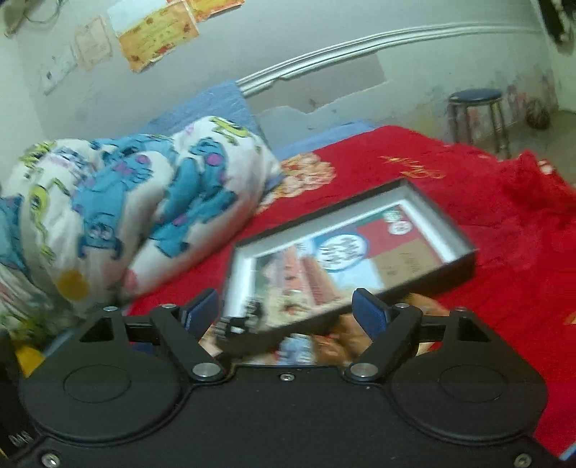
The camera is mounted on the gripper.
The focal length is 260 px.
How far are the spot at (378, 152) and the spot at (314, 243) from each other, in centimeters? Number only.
36.7

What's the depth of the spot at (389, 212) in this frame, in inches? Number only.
16.3

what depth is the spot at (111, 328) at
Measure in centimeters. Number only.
7.4

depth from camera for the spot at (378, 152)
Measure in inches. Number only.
25.9

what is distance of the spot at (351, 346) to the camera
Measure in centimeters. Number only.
22.9

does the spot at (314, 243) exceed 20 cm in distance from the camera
Yes

